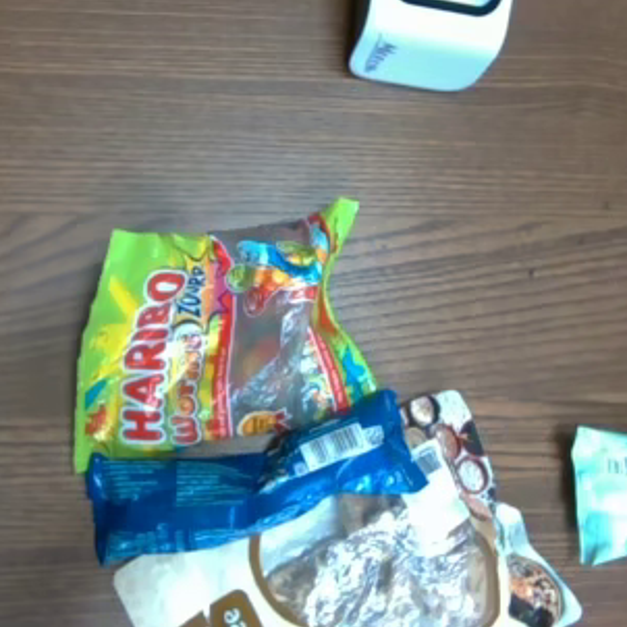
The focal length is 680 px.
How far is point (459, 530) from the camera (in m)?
0.39
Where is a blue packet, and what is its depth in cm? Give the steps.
Position in the image: (173, 503)
Opposite edges: (94, 514), (406, 443)
Size in the image = √((406 - 94)² + (514 - 443)²) = 320 px
Real size ≈ 17.8 cm
Depth = focal length × real size / size in the image = 680 × 17.8 / 320 = 37.8 cm
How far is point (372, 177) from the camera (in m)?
0.45
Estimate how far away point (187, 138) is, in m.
0.43
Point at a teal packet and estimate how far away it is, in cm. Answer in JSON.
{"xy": [619, 461], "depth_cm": 43.2}
